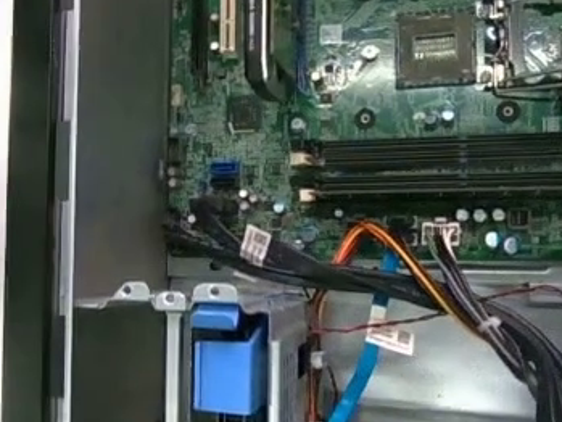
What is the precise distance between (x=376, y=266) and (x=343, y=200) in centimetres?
4.4

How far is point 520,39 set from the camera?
1.174 ft

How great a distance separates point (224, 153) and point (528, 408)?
224mm

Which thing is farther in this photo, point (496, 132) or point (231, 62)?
point (231, 62)

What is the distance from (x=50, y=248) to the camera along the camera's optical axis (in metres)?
0.239

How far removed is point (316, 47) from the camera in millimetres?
384

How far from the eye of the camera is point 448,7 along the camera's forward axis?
0.370 m

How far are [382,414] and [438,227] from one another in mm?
119

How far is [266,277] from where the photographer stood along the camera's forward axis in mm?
319

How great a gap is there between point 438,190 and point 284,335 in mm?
128

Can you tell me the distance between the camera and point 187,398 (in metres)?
0.242

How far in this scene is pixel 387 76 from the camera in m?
0.374

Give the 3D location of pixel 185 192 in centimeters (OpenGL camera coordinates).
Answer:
(-5.9, 1.1, -39.3)

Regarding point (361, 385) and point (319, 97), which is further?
point (319, 97)

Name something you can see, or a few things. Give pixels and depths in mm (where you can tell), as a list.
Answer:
- motherboard [422,45]: 370 mm
- blue flat cable [361,374]

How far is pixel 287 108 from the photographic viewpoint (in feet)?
1.263

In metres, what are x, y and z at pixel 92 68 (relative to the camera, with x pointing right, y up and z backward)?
(-0.080, 0.061, -0.267)

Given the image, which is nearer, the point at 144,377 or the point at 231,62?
the point at 144,377
